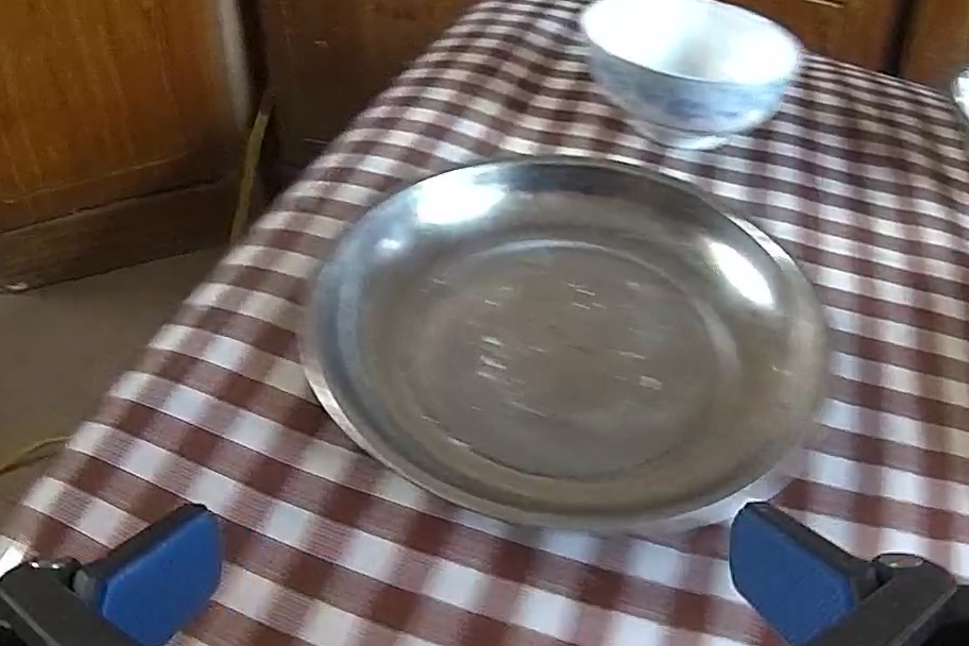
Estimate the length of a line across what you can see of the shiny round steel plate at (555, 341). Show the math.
Actual size ~ 20.7 cm
Edges: (306, 314), (826, 372)
Size in pixels = sqrt((826 - 306)**2 + (372 - 314)**2) = 523 px
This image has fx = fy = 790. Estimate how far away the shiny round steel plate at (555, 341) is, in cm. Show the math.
Distance from the camera = focal length * actual size / size in pixels = 790 * 20.7 / 523 = 31.3 cm
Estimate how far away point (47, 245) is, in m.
1.015
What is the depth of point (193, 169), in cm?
103.3
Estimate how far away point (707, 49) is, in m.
0.471
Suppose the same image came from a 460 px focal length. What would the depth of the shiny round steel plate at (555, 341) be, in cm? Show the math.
Distance from the camera = focal length * actual size / size in pixels = 460 * 20.7 / 523 = 18.2 cm
